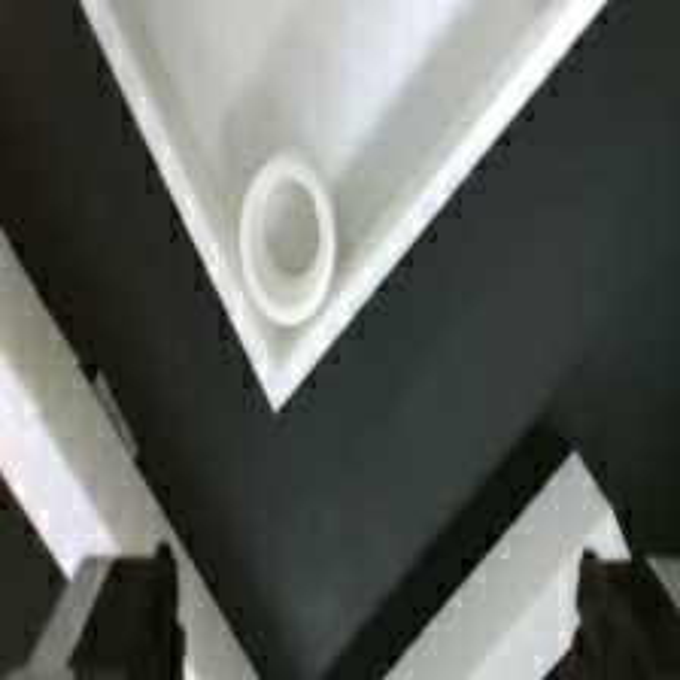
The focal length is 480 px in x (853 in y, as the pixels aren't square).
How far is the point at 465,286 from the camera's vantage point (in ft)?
0.637

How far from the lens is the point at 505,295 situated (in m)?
0.195

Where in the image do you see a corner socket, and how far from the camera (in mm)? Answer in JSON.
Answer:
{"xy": [289, 238], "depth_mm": 186}

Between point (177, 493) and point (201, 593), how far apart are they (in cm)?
2.7

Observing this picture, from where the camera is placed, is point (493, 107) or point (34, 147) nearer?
point (493, 107)

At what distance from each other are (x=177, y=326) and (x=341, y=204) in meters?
0.072

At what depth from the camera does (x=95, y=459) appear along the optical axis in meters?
0.176

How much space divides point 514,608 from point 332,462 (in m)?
0.079

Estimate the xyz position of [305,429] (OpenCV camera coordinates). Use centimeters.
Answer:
(-1.7, 2.3, 20.2)

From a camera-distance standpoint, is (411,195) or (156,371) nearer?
(411,195)

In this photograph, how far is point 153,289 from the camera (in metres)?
0.190

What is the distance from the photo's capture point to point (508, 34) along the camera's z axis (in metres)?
0.177

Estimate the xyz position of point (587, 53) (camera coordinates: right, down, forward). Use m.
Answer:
(0.091, -0.060, 0.181)

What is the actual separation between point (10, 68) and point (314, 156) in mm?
112

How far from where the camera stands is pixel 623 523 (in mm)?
216

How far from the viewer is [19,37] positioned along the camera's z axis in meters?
0.173

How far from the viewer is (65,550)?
177 mm

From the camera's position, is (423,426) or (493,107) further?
(423,426)
